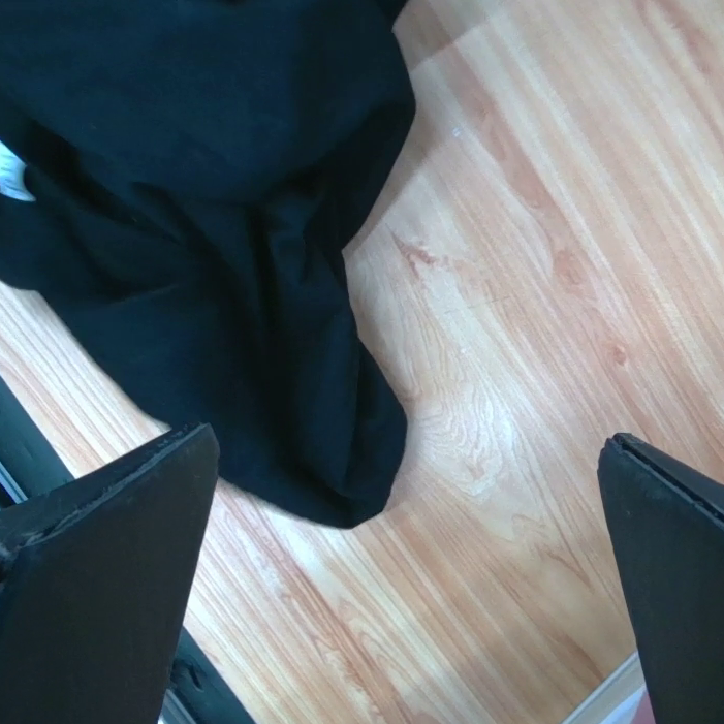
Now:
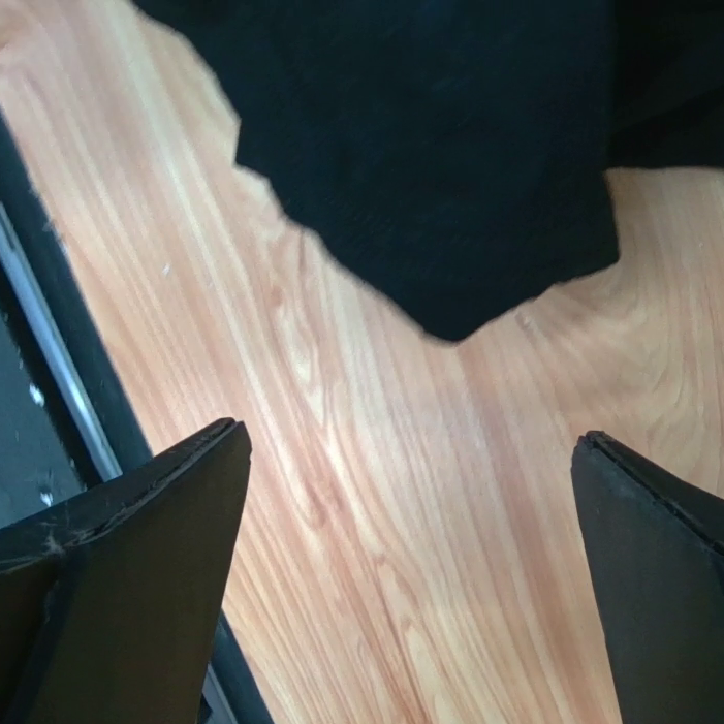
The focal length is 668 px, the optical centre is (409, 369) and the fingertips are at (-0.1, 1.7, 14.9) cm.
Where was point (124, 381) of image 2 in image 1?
[16, 391]
